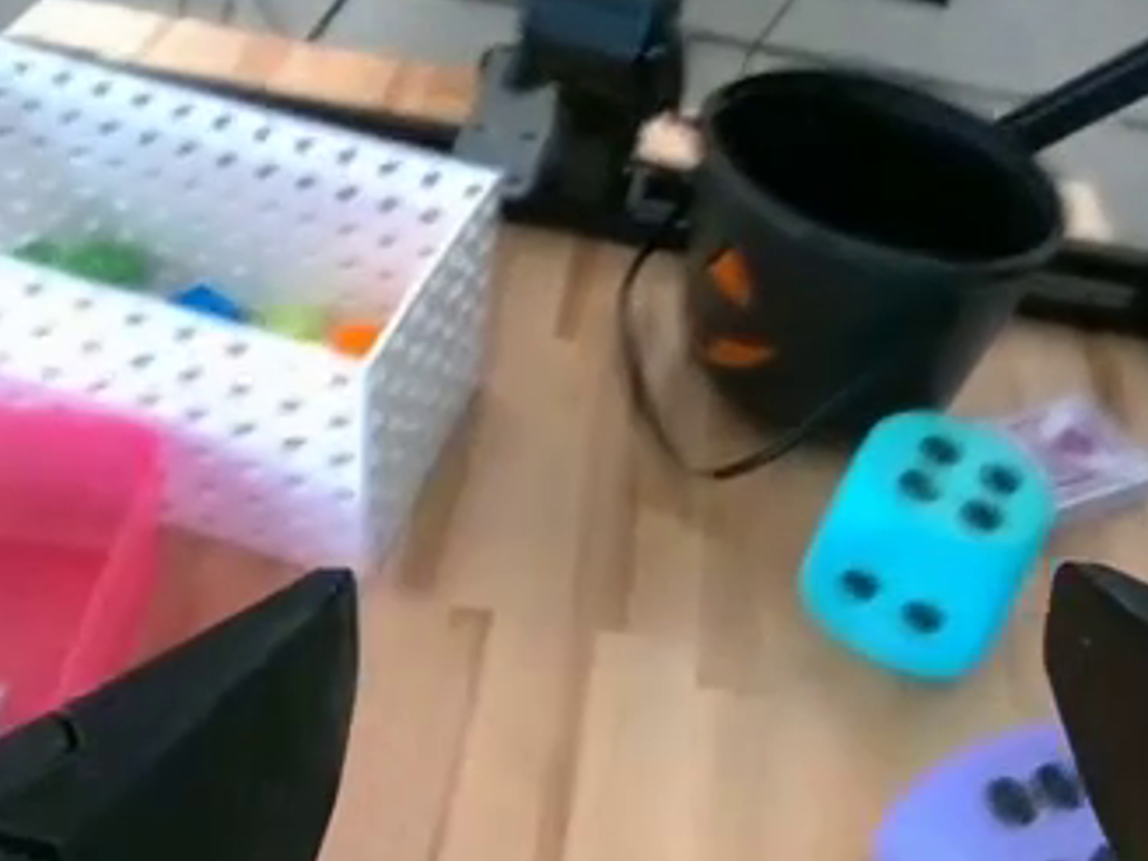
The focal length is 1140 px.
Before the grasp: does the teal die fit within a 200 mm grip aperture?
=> yes
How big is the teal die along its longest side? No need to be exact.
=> 110 mm
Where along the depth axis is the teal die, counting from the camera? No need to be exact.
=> 439 mm
